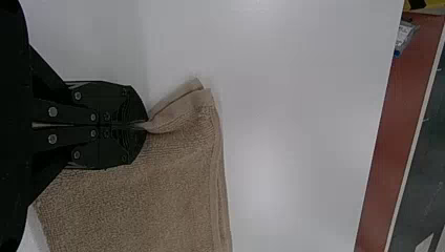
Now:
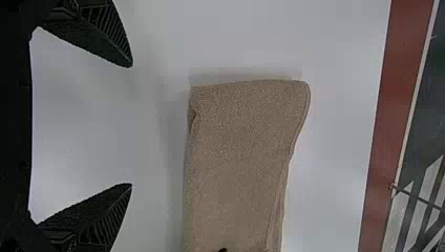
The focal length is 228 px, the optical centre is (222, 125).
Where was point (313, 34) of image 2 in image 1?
[291, 197]
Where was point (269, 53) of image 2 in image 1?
[242, 221]
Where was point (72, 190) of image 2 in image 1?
out of view
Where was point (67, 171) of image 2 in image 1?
out of view
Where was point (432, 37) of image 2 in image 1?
[424, 119]
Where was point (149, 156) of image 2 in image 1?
out of view
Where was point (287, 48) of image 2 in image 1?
[262, 214]
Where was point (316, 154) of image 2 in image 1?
out of view
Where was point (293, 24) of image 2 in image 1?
[270, 194]
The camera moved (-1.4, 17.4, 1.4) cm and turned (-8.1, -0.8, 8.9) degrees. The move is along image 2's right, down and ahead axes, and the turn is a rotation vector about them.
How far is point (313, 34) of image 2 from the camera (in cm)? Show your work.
Match in image 1: (291, 197)
Lens distortion: small
With the camera's turn undone = (291, 197) rotated by (8.1, 0.8, -8.9) degrees = (300, 152)
Parallax in y = 152 - 34 = 118 px
Pixels from centre = 152 - 125 = 27 px
Depth = (focal length · move down - pixels from centre · move ahead) / parallax = (228 · 17.4 - 27 · 1.4) / 118 = (3967.2 - 37.8) / 118 = 3929.4 / 118 = 33.3 cm
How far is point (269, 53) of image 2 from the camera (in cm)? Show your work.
Match in image 1: (242, 221)
Lens distortion: small
With the camera's turn undone = (242, 221) rotated by (8.1, 0.8, -8.9) degrees = (256, 181)
Parallax in y = 181 - 53 = 128 px
Pixels from centre = 181 - 125 = 56 px
Depth = (focal length · move down - pixels from centre · move ahead) / parallax = (228 · 17.4 - 56 · 1.4) / 128 = (3967.2 - 78.4) / 128 = 3888.8 / 128 = 30.4 cm
